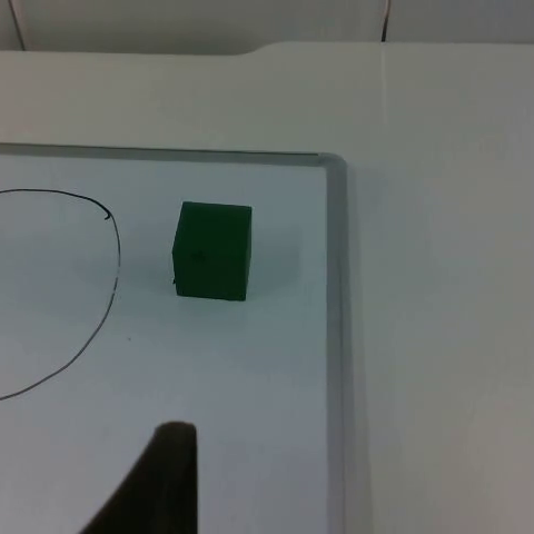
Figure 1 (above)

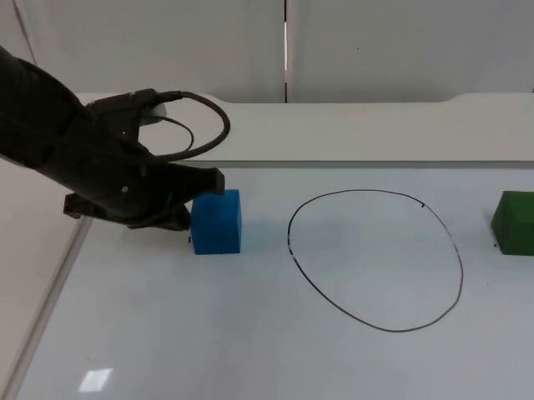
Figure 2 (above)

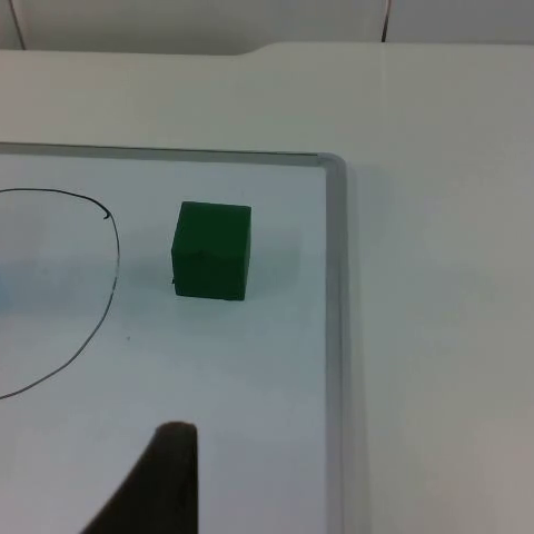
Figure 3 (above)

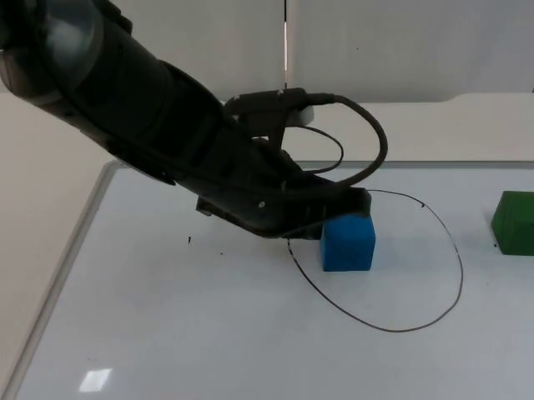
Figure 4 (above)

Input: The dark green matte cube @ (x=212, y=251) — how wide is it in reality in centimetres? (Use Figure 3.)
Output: 5.2
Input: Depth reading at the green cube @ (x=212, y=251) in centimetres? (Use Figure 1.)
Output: 44.9
